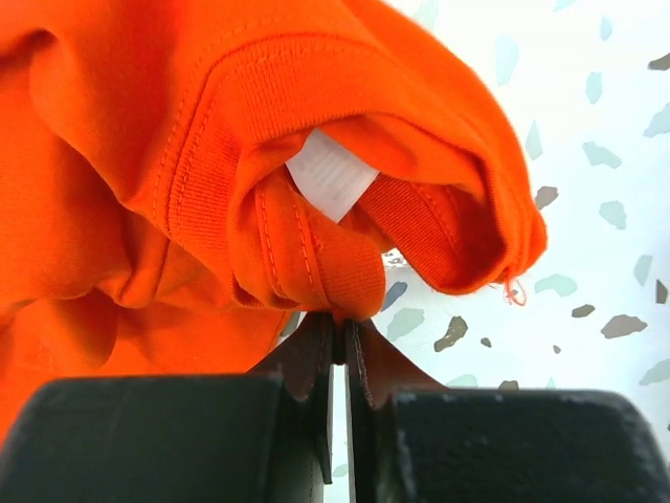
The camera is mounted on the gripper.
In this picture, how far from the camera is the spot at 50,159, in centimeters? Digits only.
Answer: 10.3
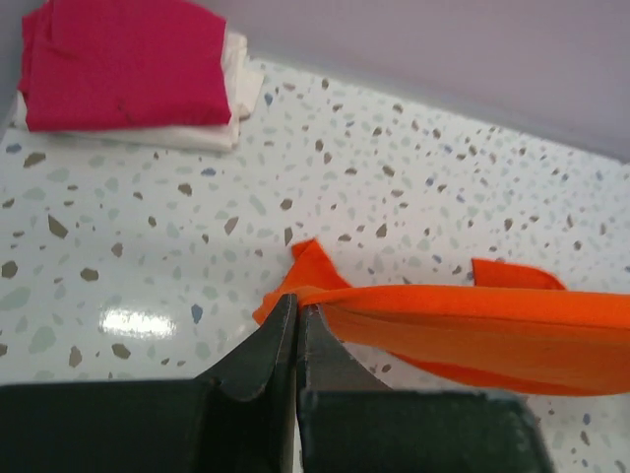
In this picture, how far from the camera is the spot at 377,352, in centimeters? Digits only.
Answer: 48.2
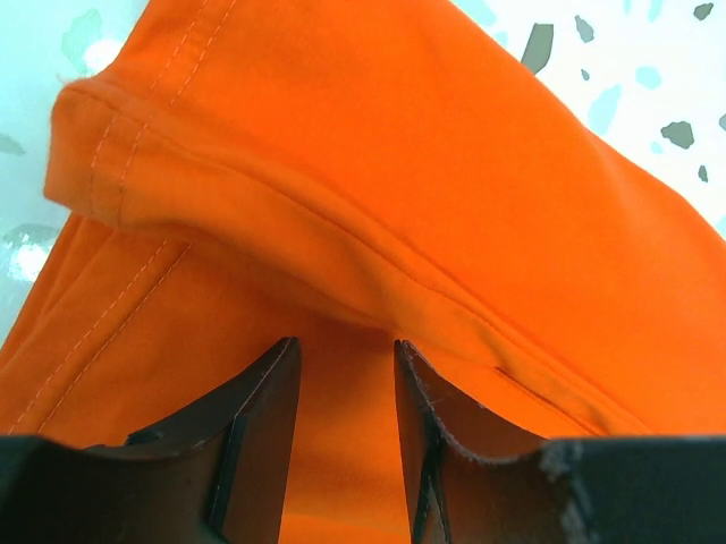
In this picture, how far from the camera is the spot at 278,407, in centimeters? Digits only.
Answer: 10.8
